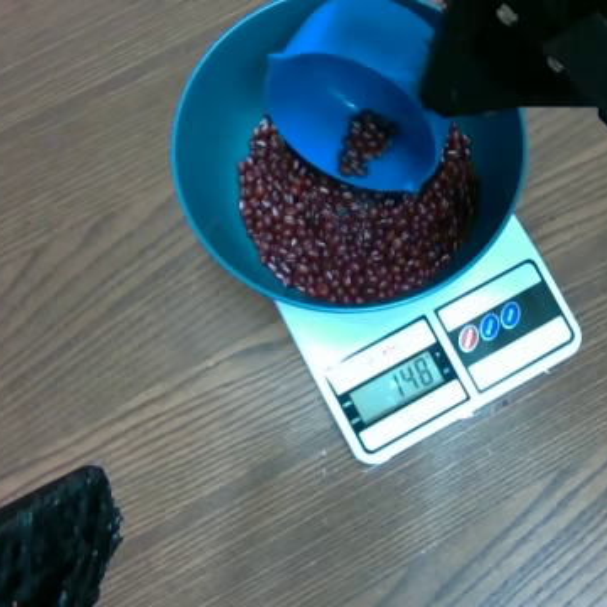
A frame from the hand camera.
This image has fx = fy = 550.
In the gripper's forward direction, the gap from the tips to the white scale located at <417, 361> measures 0.203 metres.
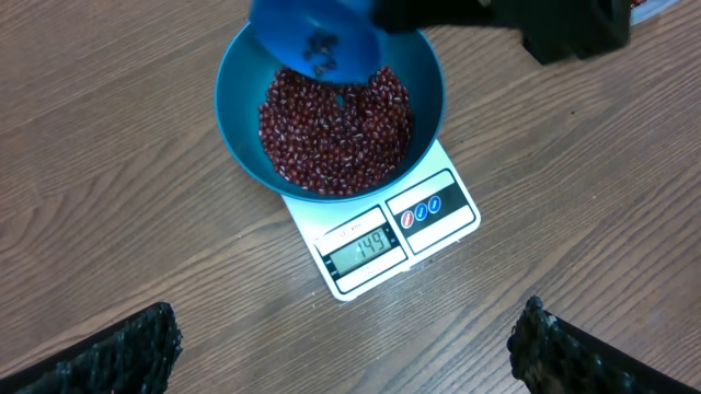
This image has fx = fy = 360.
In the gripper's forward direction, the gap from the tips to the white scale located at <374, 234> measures 0.203 metres.
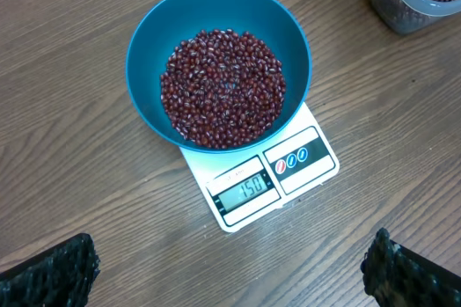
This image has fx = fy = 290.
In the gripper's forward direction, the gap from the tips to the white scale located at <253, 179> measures 0.203 metres.
